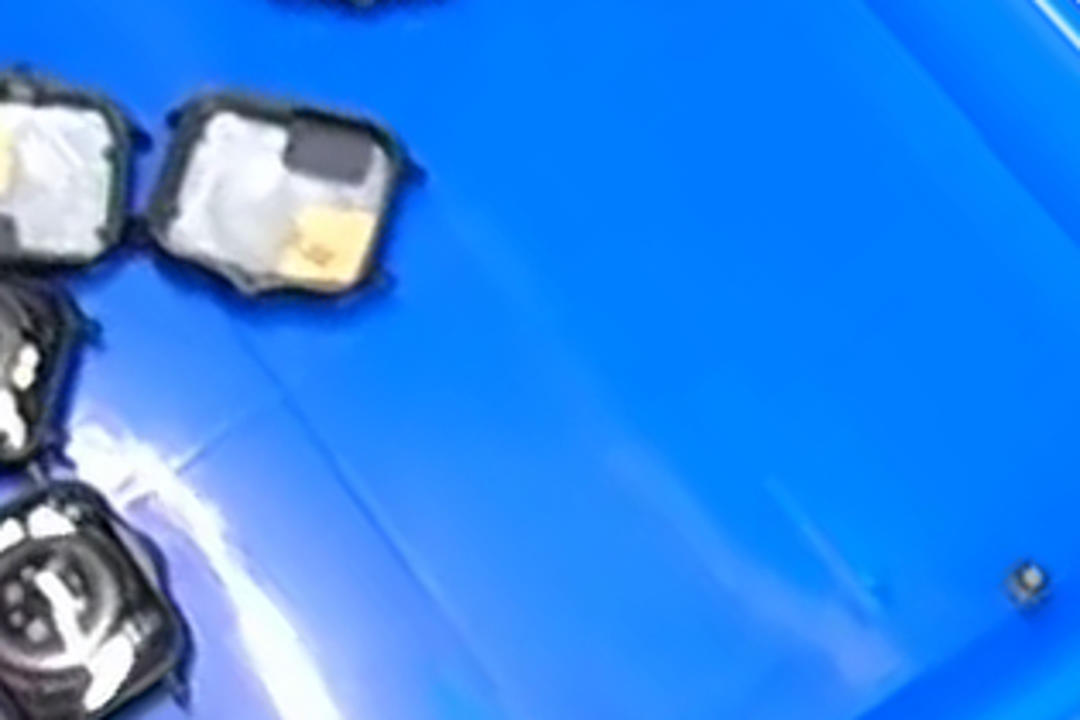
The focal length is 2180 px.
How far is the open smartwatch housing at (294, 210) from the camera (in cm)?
40.5
